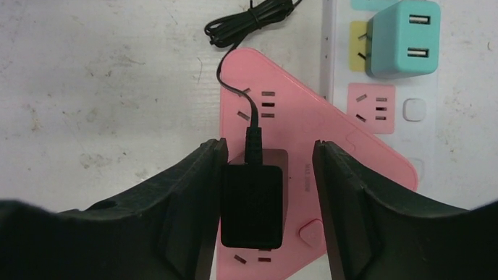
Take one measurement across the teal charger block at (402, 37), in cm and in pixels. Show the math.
Actual span ≈ 4.1 cm
Endpoints: (401, 77), (404, 0)
Apparent span = √((404 − 401)² + (77 − 0)²) = 77 px
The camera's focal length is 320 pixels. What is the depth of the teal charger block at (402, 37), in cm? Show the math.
Depth = focal length × actual span / apparent span = 320 × 4.1 / 77 = 17.0 cm
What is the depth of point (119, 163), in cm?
22.6
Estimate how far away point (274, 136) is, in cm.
18.1
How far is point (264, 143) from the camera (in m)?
0.181
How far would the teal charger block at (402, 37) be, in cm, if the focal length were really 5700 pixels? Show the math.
Depth = focal length × actual span / apparent span = 5700 × 4.1 / 77 = 303.5 cm
